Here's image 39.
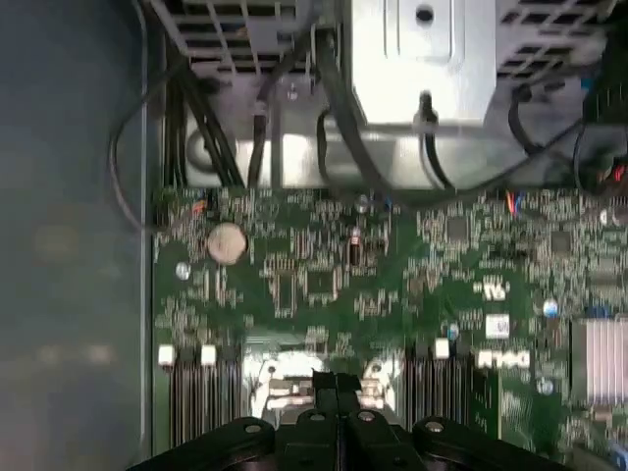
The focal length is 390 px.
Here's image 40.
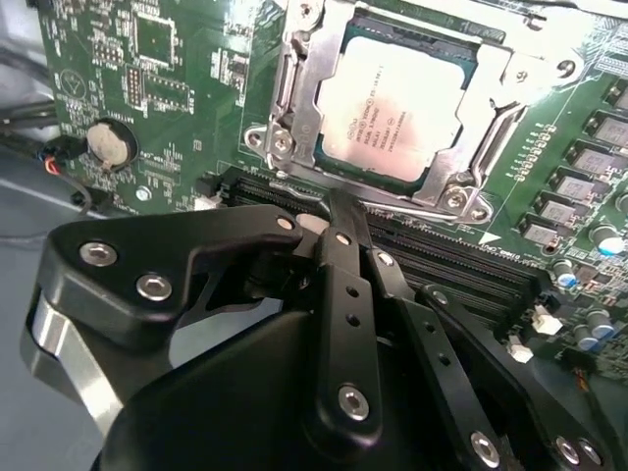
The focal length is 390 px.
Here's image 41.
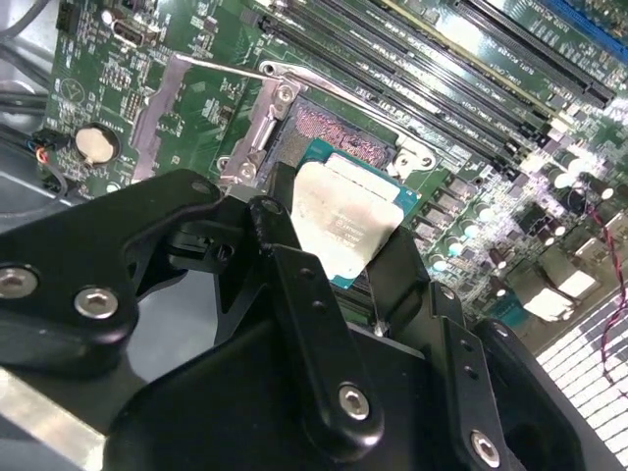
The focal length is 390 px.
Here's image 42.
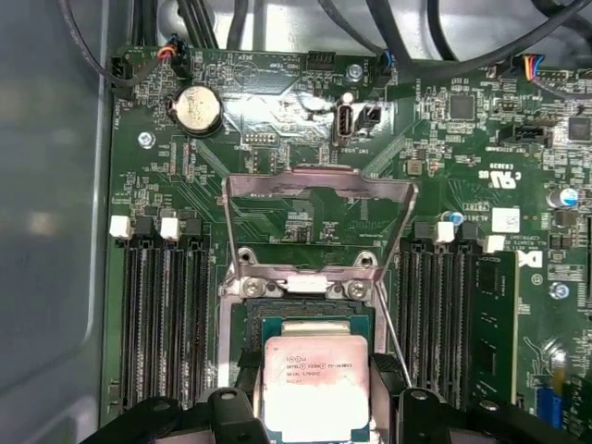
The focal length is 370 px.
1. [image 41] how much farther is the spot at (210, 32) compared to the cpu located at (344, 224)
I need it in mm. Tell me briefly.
Estimated 32 mm.
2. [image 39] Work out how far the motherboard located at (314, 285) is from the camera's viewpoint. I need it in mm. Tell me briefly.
211 mm.
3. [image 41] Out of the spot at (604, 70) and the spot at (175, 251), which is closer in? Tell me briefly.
It looks like the spot at (175, 251) is nearer.
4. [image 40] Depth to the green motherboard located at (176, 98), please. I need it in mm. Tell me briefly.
160 mm.
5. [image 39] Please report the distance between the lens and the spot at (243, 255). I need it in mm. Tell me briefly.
208 mm, roughly.
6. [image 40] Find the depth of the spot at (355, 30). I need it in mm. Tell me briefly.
Roughly 124 mm.
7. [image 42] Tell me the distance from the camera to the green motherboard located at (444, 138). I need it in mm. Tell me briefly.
About 173 mm from the camera.
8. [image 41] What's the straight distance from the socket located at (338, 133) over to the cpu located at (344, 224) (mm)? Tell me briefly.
Somewhere around 70 mm.
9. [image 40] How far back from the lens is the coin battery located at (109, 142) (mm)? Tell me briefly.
174 mm, roughly.
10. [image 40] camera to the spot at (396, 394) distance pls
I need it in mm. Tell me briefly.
It's about 81 mm away.
